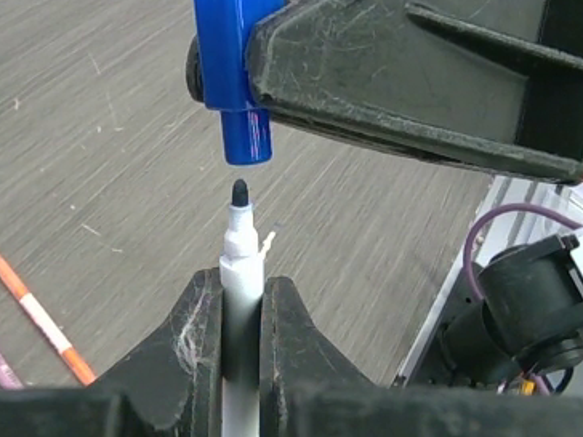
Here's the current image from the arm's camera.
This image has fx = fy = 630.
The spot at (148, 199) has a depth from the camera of 0.52 meters.
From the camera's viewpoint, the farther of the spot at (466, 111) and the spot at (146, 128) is the spot at (146, 128).
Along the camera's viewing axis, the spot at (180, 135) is 0.57 meters out.
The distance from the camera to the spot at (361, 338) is 0.53 meters.
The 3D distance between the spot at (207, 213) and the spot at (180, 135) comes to 0.09 meters.
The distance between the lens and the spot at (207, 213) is 0.54 meters.
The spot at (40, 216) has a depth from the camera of 0.47 meters.
